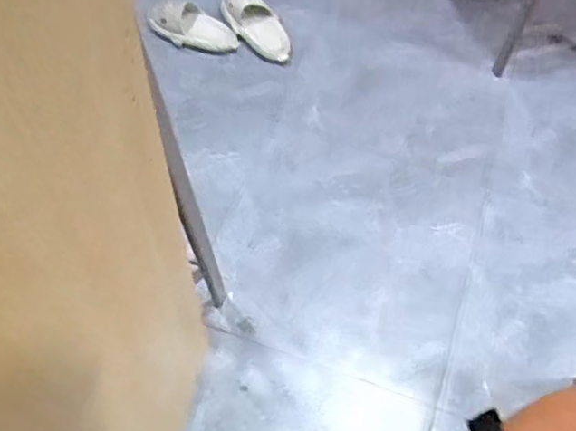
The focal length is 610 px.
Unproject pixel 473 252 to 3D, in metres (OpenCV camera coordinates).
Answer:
(0.447, 0.088, 1.462)

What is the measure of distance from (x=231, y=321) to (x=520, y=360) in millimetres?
642

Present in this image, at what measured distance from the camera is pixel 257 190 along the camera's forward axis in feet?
4.94

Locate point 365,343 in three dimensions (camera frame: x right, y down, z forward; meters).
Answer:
(0.172, 0.284, 1.353)

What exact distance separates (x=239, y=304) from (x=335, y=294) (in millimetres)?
220

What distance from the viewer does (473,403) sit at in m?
1.29

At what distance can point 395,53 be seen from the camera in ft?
5.87

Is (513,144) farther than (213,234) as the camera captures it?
Yes

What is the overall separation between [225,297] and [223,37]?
0.80 m

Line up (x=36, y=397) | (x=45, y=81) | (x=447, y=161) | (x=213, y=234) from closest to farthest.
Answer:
(x=45, y=81), (x=36, y=397), (x=213, y=234), (x=447, y=161)

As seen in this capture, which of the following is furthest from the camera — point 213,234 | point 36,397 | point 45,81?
point 213,234

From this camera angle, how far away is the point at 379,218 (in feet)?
4.94

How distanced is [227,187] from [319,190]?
0.23m

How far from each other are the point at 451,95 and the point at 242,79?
59.2cm

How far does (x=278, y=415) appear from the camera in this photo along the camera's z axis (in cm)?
127.0

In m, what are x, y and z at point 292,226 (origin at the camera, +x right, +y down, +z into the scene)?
(0.010, 0.027, 1.471)

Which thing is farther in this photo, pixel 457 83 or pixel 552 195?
pixel 457 83

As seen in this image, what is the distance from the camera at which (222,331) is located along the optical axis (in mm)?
1350

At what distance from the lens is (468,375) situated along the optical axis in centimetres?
132.4

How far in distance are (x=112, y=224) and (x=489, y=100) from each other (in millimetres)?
1390

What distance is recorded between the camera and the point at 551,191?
1.53m

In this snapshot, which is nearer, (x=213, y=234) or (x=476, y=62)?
(x=213, y=234)

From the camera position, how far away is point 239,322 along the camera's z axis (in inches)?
53.72
